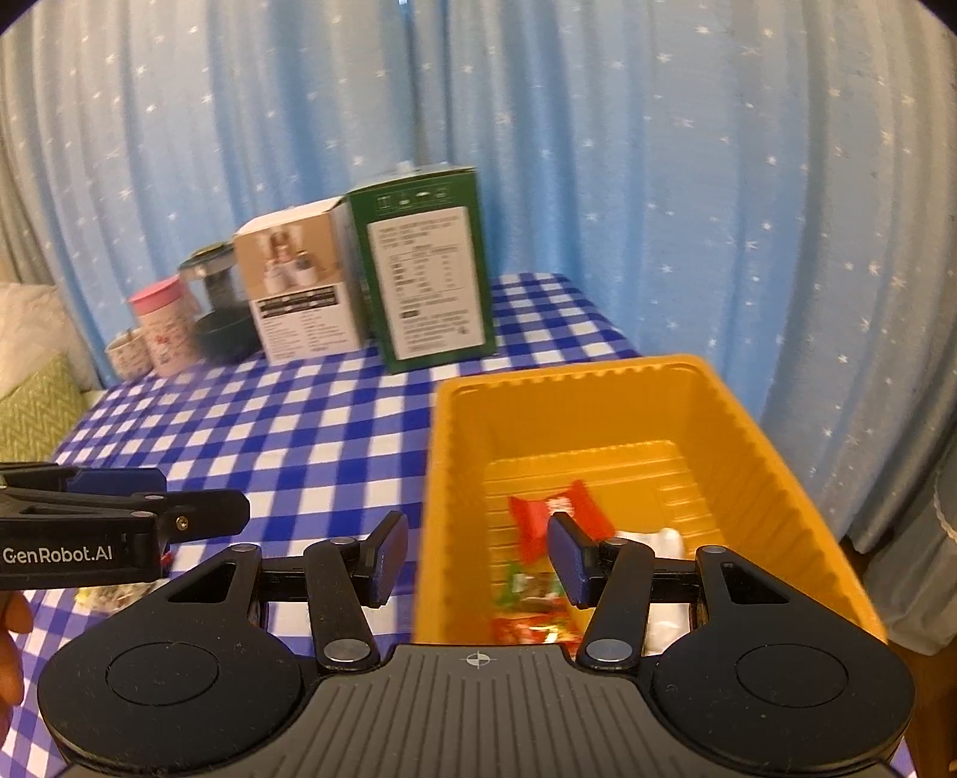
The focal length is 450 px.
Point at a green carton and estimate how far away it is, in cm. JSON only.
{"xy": [417, 222], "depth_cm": 39.4}
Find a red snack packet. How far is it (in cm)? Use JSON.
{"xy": [530, 514], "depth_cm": 26.7}
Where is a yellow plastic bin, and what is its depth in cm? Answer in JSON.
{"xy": [663, 447], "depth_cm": 33.8}
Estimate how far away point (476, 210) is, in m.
0.396
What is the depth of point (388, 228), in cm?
39.3
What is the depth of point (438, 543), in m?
0.217
